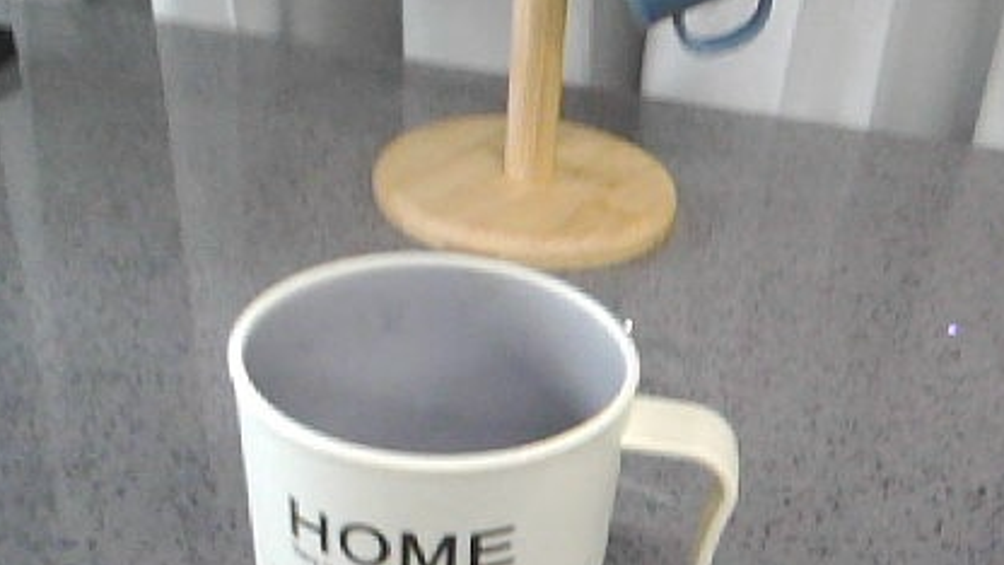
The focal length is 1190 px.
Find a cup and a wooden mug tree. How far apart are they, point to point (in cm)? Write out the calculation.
Cup: at (442, 406), depth ≈ 30.4 cm
Wooden mug tree: at (527, 187), depth ≈ 51.5 cm
Gap in the image plane ≈ 9.9 cm
Depth gap = 51.5 - 30.4 = 21.1 cm
Distance = √(gap in the image plane² + depth gap²) = √(9.9² + 21.1²) = 23.3 cm
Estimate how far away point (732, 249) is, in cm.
51.8
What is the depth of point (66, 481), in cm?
34.6
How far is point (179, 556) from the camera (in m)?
0.33
